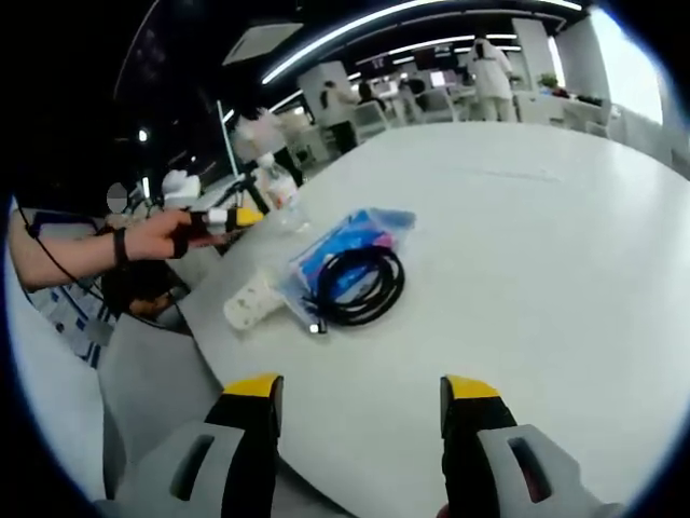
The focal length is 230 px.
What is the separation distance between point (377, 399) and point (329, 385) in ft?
0.172

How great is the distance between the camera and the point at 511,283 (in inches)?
8.16

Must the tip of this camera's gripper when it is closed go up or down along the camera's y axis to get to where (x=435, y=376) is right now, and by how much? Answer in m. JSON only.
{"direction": "down", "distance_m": 0.039}

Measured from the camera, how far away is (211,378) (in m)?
0.280

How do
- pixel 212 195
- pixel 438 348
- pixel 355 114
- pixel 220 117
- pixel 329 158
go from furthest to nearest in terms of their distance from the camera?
1. pixel 329 158
2. pixel 355 114
3. pixel 212 195
4. pixel 220 117
5. pixel 438 348

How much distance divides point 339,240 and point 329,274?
57 mm

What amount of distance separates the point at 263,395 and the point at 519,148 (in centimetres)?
71.5

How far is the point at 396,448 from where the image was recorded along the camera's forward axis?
13.9 cm

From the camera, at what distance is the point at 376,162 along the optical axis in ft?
2.106

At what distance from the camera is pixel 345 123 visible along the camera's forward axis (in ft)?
9.039

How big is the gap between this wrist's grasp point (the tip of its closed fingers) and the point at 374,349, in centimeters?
9.4

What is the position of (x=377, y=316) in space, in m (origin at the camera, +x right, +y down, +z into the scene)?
(0.023, 0.051, 0.237)

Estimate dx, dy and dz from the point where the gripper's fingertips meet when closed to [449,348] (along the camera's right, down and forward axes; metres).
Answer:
(0.075, 0.018, 0.062)

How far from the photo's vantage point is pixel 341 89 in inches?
96.76

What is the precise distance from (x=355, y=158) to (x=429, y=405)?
2.652ft

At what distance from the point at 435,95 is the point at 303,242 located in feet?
8.274

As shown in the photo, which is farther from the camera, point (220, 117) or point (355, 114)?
point (355, 114)

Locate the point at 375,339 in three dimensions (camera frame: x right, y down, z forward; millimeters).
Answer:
(20, 72, 226)

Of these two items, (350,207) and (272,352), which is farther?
(350,207)

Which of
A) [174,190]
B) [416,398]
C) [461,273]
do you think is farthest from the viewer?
[174,190]

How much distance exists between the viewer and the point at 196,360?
0.293m

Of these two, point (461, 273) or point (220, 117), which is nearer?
point (461, 273)

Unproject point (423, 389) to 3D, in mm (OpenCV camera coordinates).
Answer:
(58, 103, 171)

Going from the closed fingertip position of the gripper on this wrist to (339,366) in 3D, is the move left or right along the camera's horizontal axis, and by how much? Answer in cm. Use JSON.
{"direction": "left", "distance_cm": 2.8}

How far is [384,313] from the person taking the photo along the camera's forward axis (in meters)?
0.237

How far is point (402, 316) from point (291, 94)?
16.561ft

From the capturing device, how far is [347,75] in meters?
2.998
